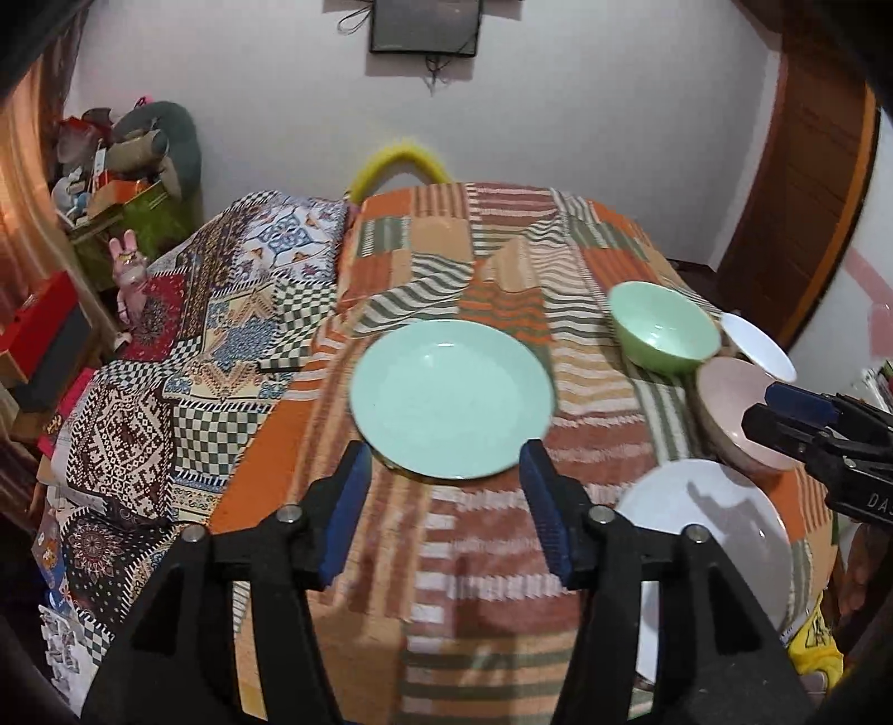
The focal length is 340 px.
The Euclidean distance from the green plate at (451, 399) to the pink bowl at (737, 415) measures 12.6 inches.
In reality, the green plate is 7.2 inches wide.
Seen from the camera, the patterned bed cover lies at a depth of 19.0 inches.
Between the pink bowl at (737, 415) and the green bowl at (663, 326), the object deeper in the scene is the green bowl.
